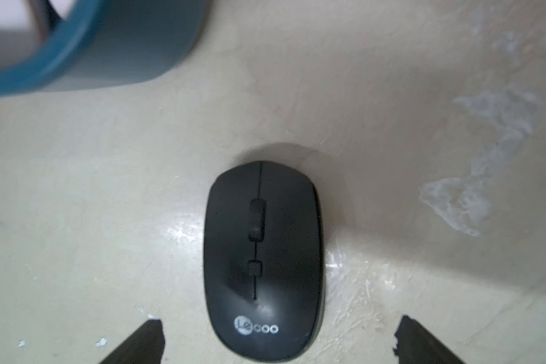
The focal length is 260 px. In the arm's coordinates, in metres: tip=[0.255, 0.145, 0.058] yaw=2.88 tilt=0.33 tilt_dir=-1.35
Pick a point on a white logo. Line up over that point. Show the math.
White logo: at (244, 325)
Going straight down, the gripper lands at: (287, 311)
Gap right in the picture ≈ -0.019 m
Gap up in the picture ≈ -0.009 m
Picture right, in the arm's axes = (cos(yaw), sin(yaw)) = (cos(2.88), sin(2.88)) = (-0.966, 0.259)
Picture up, in the arm's axes = (-sin(yaw), cos(yaw)) = (-0.259, -0.966)
Move = gap right × picture right + gap up × picture up = -0.019 × (-0.966, 0.259) + (-0.009) × (-0.259, -0.966) = (0.021, 0.004) m
Target = tip + move = (0.255, 0.145) + (0.021, 0.004) = (0.276, 0.149) m
Distance to move = √(0.021² + 0.004²) = 0.021 m
Already lined up (within 0.02 m)? 0.021 ≥ 0.02, so no
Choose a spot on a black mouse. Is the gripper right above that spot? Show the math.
Black mouse: at (262, 242)
Going straight down, the gripper lands at: (287, 311)
Gap right in the picture ≈ -0.012 m
Gap up in the picture ≈ 0.028 m
Picture right, in the arm's axes = (cos(yaw), sin(yaw)) = (cos(2.88), sin(2.88)) = (-0.966, 0.259)
Picture up, in the arm's axes = (-sin(yaw), cos(yaw)) = (-0.259, -0.966)
Move = gap right × picture right + gap up × picture up = -0.012 × (-0.966, 0.259) + 0.028 × (-0.259, -0.966) = (0.004, -0.030) m
Target = tip + move = (0.255, 0.145) + (0.004, -0.030) = (0.259, 0.115) m
Distance to move = √(0.004² + (-0.030)²) = 0.030 m
Lined up (within 0.02 m)? 0.030 ≥ 0.02, so no
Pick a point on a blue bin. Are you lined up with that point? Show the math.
Blue bin: at (92, 56)
Going straight down, the gripper lands at: (287, 311)
Gap right in the picture ≈ -0.054 m
Gap up in the picture ≈ 0.090 m
Picture right, in the arm's axes = (cos(yaw), sin(yaw)) = (cos(2.88), sin(2.88)) = (-0.966, 0.259)
Picture up, in the arm's axes = (-sin(yaw), cos(yaw)) = (-0.259, -0.966)
Move = gap right × picture right + gap up × picture up = -0.054 × (-0.966, 0.259) + 0.090 × (-0.259, -0.966) = (0.029, -0.101) m
Target = tip + move = (0.255, 0.145) + (0.029, -0.101) = (0.284, 0.044) m
Distance to move = √(0.029² + (-0.101)²) = 0.105 m
Lined up (within 0.02 m)? 0.105 ≥ 0.02, so no
